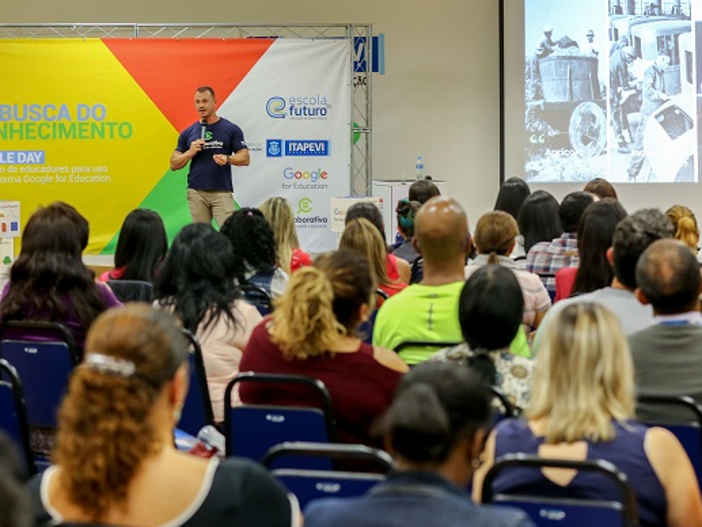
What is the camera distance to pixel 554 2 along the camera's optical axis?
11775mm

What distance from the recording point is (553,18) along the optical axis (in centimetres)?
1181

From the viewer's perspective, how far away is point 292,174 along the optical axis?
36.7 feet

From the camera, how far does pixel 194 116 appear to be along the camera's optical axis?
37.4 feet

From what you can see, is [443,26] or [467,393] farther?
[443,26]

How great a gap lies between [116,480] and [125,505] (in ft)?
0.16

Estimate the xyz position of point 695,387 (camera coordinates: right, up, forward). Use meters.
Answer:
(0.99, -0.36, 3.46)

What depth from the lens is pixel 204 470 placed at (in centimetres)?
223

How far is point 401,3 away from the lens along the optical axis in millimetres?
12481

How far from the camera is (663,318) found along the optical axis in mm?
3651

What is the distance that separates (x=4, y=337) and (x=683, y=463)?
9.46ft

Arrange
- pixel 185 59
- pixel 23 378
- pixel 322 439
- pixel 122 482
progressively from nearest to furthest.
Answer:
pixel 122 482
pixel 322 439
pixel 23 378
pixel 185 59

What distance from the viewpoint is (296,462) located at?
11.2 feet

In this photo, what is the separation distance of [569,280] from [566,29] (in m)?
6.65

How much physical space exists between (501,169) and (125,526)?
10258 millimetres

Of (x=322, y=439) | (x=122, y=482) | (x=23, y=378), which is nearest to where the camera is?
(x=122, y=482)

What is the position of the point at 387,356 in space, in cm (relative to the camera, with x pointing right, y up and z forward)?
(11, -28, 361)

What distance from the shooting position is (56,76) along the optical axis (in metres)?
11.5

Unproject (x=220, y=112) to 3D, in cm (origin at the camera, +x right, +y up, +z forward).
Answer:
(-123, 143, 1138)

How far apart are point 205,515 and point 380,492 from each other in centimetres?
35

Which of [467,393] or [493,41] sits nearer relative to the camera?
[467,393]

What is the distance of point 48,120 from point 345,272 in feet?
27.6

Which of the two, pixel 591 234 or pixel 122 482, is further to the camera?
pixel 591 234
